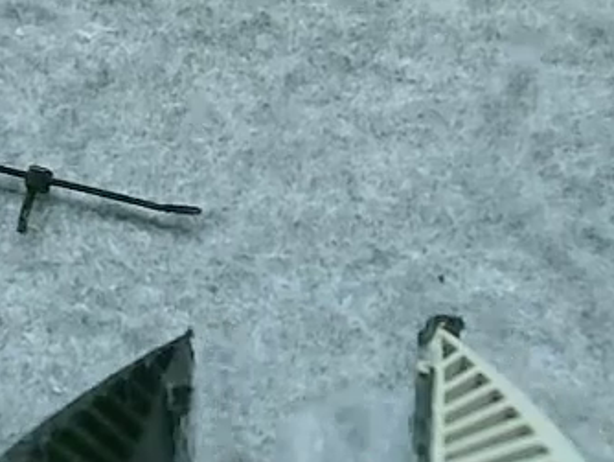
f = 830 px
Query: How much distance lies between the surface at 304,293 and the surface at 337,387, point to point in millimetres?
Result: 19 millimeters.
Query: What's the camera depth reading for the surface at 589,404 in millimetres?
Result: 155 millimeters.
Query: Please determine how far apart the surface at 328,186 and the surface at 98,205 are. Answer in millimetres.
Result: 47 millimeters.
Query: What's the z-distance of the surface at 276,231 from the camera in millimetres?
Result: 164 millimeters.
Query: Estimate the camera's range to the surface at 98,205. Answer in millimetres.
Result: 167 millimeters.
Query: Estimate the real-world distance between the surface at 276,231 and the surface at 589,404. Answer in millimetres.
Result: 65 millimeters.
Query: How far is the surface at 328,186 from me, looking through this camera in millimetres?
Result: 165 millimeters.
